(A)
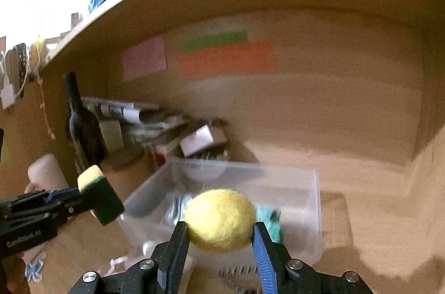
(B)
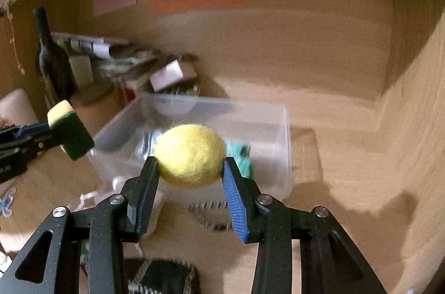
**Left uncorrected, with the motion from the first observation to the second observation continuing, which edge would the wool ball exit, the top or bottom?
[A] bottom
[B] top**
B

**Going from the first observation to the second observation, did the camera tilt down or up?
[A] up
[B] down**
B

